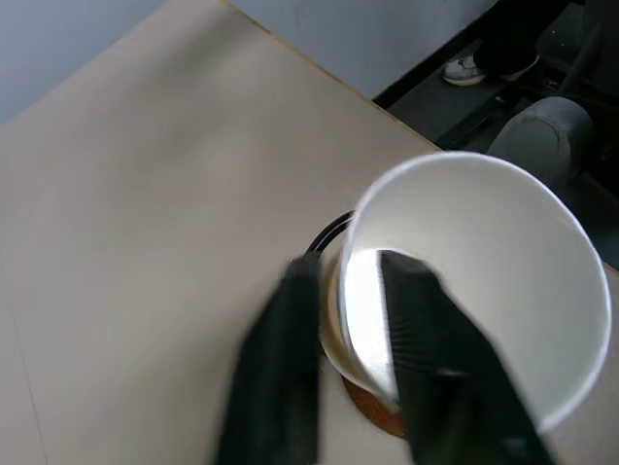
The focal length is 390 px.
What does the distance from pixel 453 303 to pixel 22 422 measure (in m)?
0.39

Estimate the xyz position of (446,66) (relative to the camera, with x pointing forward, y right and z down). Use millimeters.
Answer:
(1176, 422, -511)

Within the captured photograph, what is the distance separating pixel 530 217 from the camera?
0.10 meters

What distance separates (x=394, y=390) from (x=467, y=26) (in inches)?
51.91

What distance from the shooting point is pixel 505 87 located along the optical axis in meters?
1.09

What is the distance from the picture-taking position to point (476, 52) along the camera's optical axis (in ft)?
3.68

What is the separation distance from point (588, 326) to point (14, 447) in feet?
1.32

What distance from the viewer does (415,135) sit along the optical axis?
319mm

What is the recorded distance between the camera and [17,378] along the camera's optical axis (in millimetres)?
334

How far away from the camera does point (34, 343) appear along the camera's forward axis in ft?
1.13

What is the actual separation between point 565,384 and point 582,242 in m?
0.04

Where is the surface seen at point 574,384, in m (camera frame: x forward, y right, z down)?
(0.090, 0.063, 0.036)

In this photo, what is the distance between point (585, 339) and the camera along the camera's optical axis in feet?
0.30

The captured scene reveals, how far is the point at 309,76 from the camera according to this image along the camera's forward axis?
37.9cm

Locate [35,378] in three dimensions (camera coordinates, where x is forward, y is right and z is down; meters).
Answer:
(0.328, -0.238, 0.128)

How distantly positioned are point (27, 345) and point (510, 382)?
0.41 m

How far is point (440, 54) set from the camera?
3.813 ft

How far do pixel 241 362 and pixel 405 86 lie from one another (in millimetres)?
1251
